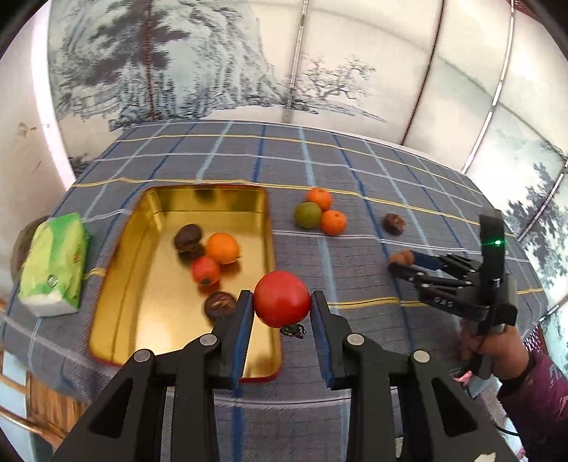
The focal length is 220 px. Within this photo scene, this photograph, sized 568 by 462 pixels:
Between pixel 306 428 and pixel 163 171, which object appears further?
pixel 163 171

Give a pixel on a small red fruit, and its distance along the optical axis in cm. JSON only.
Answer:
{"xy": [206, 270], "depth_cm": 22.4}

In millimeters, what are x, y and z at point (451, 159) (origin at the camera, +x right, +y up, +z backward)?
(851, 373, -866)

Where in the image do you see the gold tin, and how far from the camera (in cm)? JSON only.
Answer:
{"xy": [146, 306], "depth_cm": 20.9}

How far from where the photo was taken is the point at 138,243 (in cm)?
25.2

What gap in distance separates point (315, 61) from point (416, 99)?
0.43m

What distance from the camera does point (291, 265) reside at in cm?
27.8

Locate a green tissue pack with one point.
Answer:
(55, 264)

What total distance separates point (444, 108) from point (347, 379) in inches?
42.53

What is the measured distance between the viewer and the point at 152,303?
8.39 inches

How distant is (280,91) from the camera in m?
0.68

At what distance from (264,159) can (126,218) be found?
300 mm

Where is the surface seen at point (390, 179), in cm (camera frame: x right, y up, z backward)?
(25.6, 12.5, -48.9)

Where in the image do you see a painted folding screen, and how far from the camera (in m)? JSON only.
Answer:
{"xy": [320, 66], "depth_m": 0.613}

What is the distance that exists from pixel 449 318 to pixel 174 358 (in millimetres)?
342

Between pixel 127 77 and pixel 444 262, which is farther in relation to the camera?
pixel 127 77

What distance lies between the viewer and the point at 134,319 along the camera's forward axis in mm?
194

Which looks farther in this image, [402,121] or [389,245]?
[402,121]

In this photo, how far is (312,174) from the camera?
439 millimetres

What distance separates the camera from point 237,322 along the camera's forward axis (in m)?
0.09

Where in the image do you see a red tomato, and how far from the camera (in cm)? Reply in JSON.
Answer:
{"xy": [282, 304], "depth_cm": 10.3}

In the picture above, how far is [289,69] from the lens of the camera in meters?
0.62
